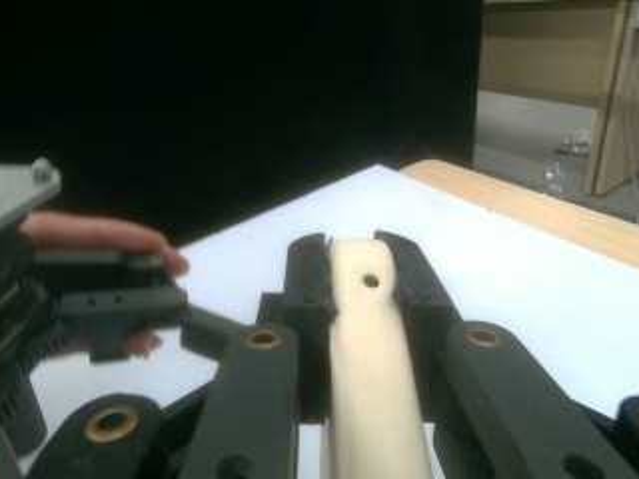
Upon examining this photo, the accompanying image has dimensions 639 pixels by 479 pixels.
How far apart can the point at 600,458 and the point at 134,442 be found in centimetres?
5.4

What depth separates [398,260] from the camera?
94 millimetres

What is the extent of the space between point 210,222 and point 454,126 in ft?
2.86

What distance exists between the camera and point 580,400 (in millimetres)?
276

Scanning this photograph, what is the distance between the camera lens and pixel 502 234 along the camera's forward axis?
1.442 ft

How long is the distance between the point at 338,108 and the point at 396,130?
1.046 ft

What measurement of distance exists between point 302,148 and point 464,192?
30.19 inches

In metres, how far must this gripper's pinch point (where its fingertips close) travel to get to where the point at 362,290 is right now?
0.03

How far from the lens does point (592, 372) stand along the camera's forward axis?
0.29 meters

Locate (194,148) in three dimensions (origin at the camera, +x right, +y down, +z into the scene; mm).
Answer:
(-290, -211, 1003)

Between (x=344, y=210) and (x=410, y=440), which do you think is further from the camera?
(x=344, y=210)

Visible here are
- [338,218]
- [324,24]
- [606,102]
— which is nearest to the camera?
[338,218]

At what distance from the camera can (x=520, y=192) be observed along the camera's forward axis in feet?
1.78

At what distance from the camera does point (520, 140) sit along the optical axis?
222.3 cm

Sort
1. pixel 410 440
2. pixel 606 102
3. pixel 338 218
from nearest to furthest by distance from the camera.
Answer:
pixel 410 440
pixel 338 218
pixel 606 102

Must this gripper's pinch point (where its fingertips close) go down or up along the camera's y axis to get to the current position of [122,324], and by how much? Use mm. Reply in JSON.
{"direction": "down", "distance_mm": 27}

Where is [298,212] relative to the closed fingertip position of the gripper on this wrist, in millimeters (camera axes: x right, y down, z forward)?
(-33, -40, 430)

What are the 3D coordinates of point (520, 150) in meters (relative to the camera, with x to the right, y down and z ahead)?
(0.976, -0.433, 2.124)

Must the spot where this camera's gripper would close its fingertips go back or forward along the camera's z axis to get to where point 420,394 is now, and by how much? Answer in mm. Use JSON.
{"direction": "back", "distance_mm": 31}

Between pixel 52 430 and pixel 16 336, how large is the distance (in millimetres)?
218

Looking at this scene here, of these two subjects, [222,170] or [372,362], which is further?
[222,170]

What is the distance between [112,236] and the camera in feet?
0.60

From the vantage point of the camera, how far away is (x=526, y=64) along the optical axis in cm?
171.1

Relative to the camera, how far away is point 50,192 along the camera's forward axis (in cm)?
13.7

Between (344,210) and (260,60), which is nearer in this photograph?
(344,210)

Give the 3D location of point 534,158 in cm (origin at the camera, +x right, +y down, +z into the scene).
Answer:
(99.9, -37.7, 203.1)

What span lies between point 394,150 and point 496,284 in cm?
128.3
